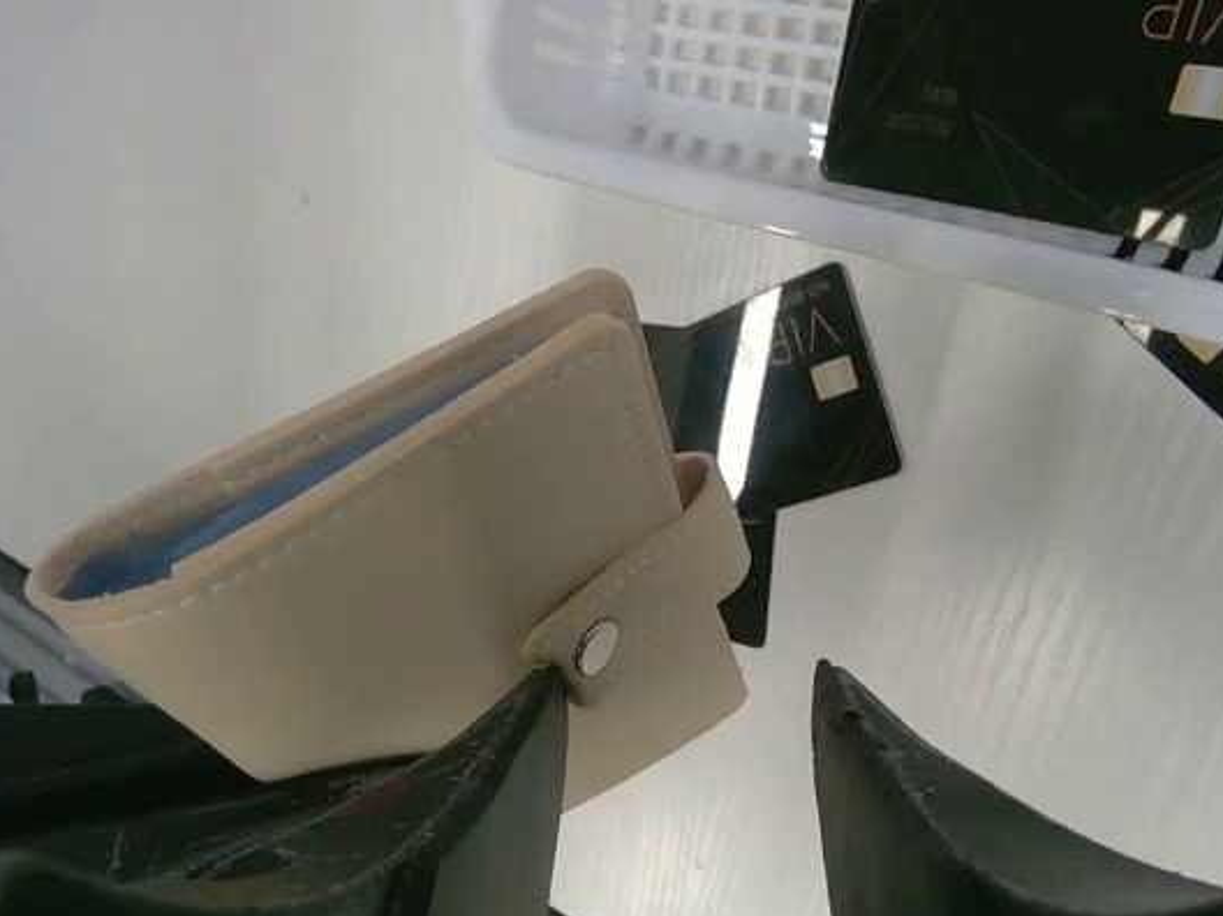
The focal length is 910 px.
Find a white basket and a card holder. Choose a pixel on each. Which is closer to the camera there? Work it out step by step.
White basket: at (673, 102), depth ~ 22.7 cm
Card holder: at (334, 591), depth ~ 10.6 cm
Depths: 10.6 < 22.7
Closer: card holder
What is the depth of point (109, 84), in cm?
34.3
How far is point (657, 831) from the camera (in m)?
0.291
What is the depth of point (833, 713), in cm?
12.1
